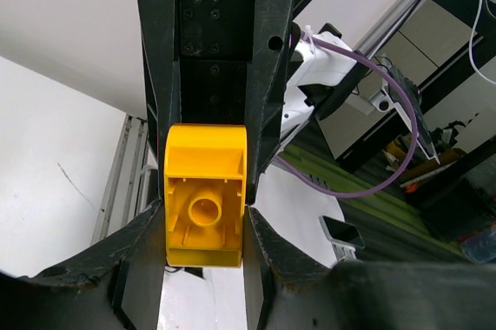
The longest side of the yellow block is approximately 58 millimetres.
